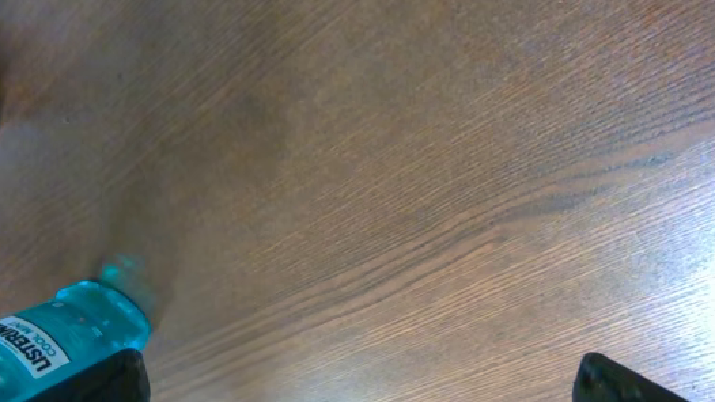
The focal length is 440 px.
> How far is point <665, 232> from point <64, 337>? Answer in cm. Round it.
39 cm
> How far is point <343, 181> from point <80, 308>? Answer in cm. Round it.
22 cm
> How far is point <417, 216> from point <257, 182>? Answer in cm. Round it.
12 cm
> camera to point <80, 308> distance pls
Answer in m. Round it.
0.33 m
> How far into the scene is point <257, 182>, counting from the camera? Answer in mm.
313 mm
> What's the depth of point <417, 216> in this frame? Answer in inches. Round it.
11 in
